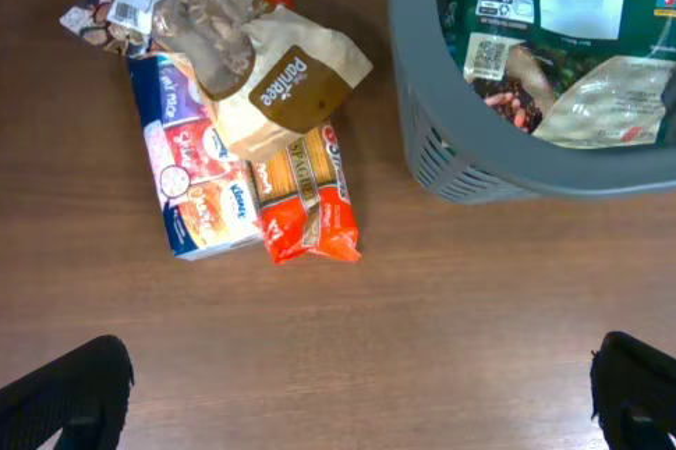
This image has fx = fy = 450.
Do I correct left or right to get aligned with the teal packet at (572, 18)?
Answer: Right.
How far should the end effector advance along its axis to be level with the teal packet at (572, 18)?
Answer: About 29.4 centimeters.
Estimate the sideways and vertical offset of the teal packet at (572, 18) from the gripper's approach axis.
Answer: 14.7 centimeters to the right; 4.6 centimeters up.
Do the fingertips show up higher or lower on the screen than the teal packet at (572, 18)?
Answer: Lower.
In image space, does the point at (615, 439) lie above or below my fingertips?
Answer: Below.
